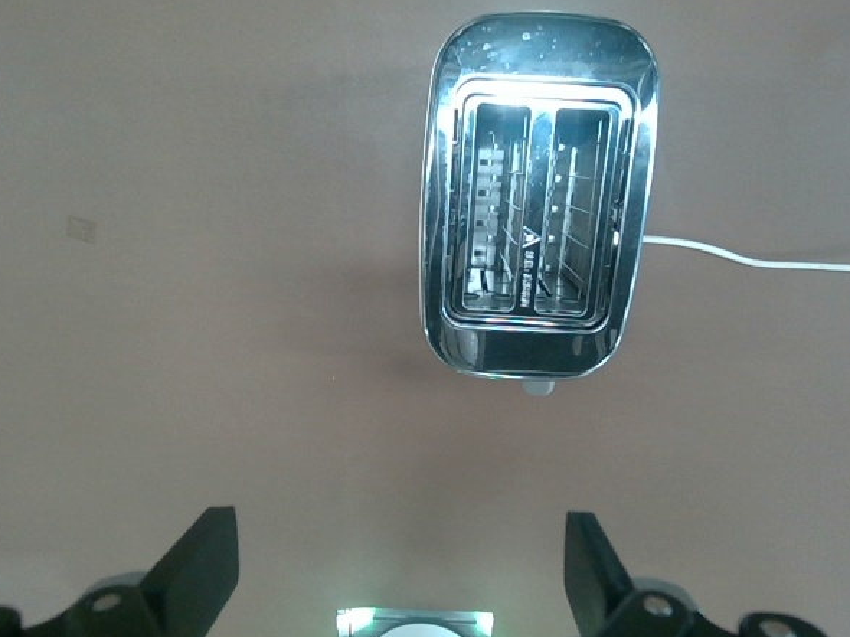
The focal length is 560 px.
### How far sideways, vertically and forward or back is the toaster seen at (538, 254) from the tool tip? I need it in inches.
3.1 inches to the right; 3.1 inches up; 9.4 inches forward

